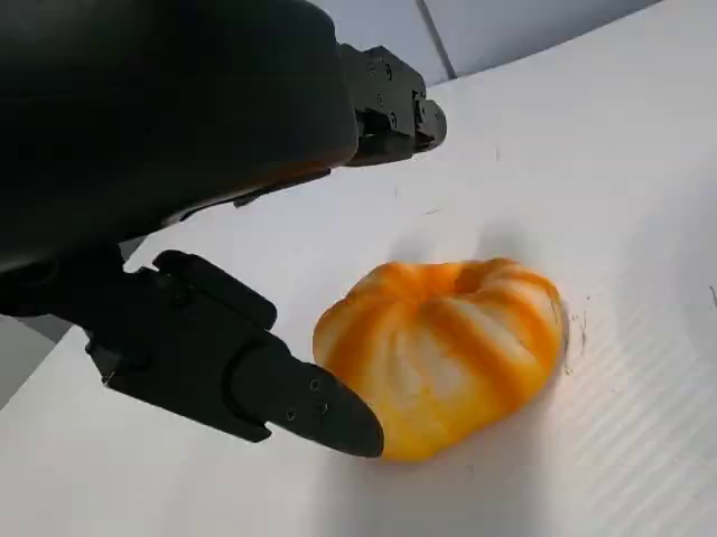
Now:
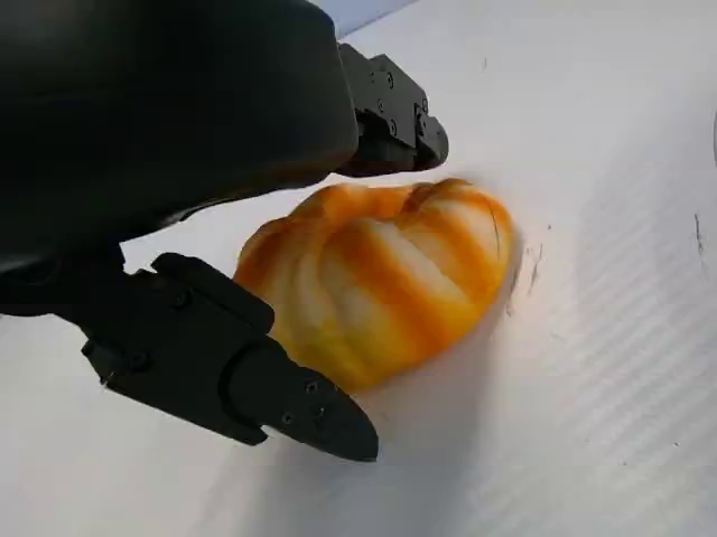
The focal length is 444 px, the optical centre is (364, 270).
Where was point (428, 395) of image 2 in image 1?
[507, 448]
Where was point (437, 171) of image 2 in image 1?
[475, 247]
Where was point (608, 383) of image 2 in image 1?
[667, 429]
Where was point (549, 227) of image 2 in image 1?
[588, 298]
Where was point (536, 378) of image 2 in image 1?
[603, 428]
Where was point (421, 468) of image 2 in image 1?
[515, 512]
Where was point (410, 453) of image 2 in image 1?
[501, 500]
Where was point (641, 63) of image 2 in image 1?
[641, 156]
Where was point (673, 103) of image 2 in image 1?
[675, 191]
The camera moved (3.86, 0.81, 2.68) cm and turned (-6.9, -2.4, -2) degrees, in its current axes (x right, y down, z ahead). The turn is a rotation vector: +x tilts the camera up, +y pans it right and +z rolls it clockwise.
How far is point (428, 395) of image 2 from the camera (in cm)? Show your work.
Match in image 1: (507, 448)
Lens distortion: small
Without the rotation = (507, 448) rotated by (6.9, 2.4, 2) degrees = (516, 395)
Parallax in x = 516 - 428 = 88 px
Pixels from centre = 516 - 364 = 152 px
Depth = (focal length * move right - pixels from centre * move ahead) / parallax = (444 * 3.86 - 152 * 2.68) / 88 = (1713.84 - 407.36) / 88 = 1306.48 / 88 = 14.8 cm
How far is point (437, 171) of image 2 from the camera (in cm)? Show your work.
Match in image 1: (475, 247)
Lens distortion: small
Without the rotation = (475, 247) rotated by (6.9, 2.4, 2) degrees = (498, 197)
Parallax in x = 498 - 437 = 61 px
Pixels from centre = 498 - 364 = 134 px
Depth = (focal length * move right - pixels from centre * move ahead) / parallax = (444 * 3.86 - 134 * 2.68) / 61 = (1713.84 - 359.12) / 61 = 1354.72 / 61 = 22.2 cm
